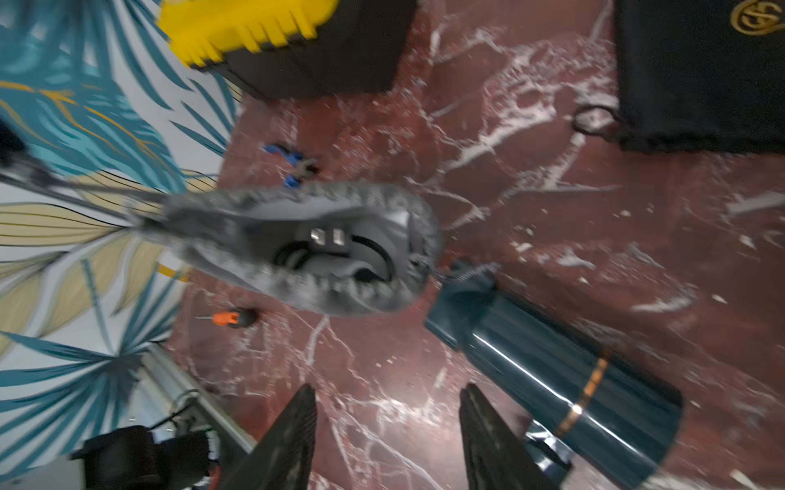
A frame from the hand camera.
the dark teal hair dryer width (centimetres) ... 5.9
